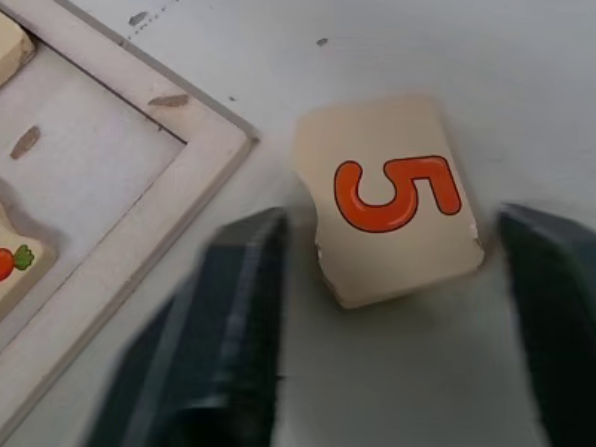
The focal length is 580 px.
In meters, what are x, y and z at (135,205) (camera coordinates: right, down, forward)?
(-0.029, -0.003, 0.107)

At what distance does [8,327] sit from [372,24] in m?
0.09

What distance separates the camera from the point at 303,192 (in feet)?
0.34

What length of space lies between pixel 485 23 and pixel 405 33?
0.02m

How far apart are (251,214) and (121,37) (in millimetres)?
49

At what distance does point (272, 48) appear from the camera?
0.383ft

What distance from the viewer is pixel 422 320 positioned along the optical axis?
0.319 feet

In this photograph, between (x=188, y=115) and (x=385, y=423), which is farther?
(x=188, y=115)

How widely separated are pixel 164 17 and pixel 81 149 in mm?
33

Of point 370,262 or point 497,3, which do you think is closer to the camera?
point 370,262

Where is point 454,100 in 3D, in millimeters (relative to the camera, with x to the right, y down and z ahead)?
(30, -24, 110)

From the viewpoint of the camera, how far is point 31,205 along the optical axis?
108mm

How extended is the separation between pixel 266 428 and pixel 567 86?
0.09m

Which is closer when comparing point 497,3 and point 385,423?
point 385,423

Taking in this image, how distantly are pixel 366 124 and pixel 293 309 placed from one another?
35 mm

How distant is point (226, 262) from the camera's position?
0.246 feet

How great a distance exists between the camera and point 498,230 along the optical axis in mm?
98

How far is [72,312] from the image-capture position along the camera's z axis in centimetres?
10.0

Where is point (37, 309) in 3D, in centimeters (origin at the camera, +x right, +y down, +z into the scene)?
(-4.3, 1.4, 10.1)

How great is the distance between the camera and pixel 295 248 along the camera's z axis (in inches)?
4.04

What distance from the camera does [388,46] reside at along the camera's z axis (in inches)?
4.52
